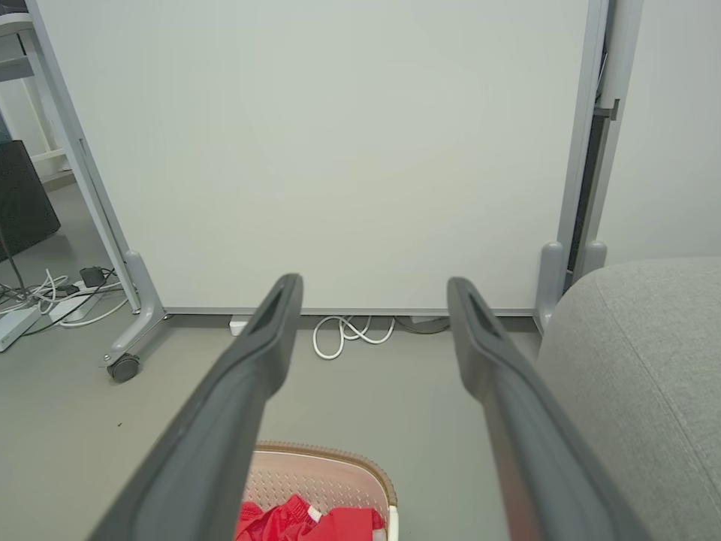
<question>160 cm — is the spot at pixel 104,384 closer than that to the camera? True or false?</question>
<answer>True</answer>
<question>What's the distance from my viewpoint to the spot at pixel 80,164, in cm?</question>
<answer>80.6</answer>
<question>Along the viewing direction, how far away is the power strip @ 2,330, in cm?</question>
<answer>105.6</answer>
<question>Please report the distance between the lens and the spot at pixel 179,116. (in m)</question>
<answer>0.714</answer>
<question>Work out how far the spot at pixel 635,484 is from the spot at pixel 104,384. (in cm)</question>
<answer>99.8</answer>
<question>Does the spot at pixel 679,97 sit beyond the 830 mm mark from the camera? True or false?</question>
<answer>False</answer>
